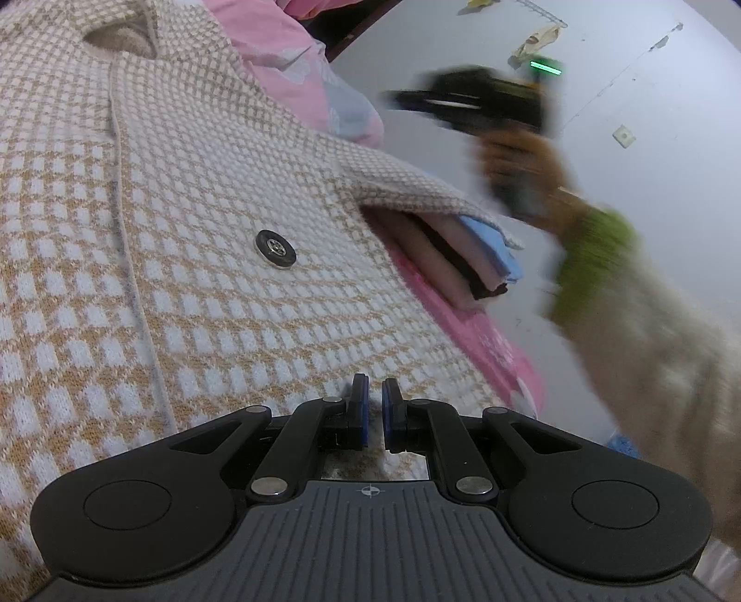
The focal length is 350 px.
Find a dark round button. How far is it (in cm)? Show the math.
Location: (273, 247)
Edge pixels: (257, 233), (293, 264)
Size in pixels = √((293 - 257)² + (264 - 233)²) = 48 px
Real size ≈ 2.6 cm
Distance from the camera = focal length · real size / size in pixels = 350 · 2.6 / 48 = 19.0 cm
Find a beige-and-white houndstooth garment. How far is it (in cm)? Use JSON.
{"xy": [145, 318], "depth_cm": 8.7}
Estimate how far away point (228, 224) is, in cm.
16.7
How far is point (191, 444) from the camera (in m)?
0.071
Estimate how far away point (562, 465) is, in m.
0.063
